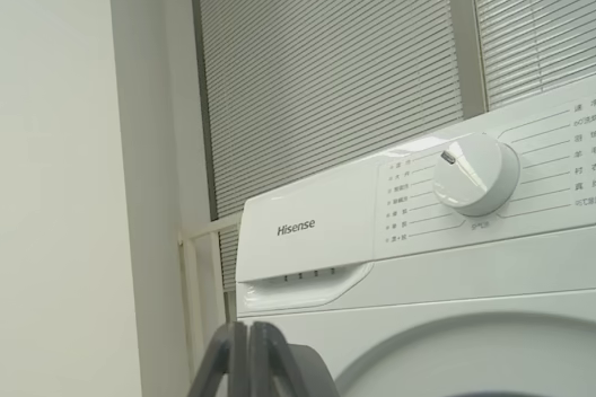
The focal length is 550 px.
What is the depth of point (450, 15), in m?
1.43
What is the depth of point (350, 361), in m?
0.46
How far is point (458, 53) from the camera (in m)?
1.40
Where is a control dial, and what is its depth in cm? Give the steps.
Position in the image: (474, 174)
Edges: (465, 216), (487, 135)
Apparent size = √((487 - 465)² + (216 - 135)²) = 84 px
Actual size ≈ 5.9 cm
Depth = focal length · actual size / apparent size = 550 · 5.9 / 84 = 38.6 cm
